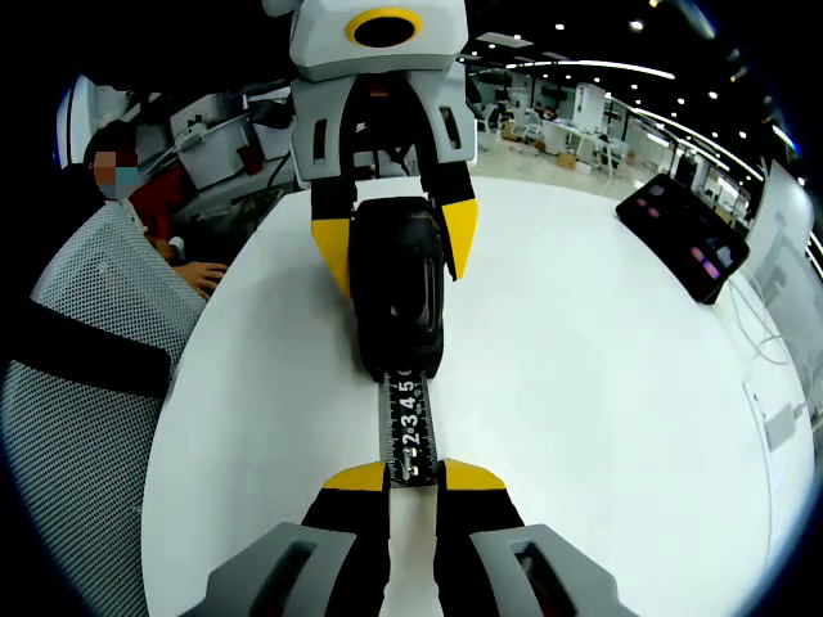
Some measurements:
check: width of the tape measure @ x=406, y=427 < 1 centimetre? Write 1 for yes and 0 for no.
0
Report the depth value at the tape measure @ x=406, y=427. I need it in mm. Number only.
129
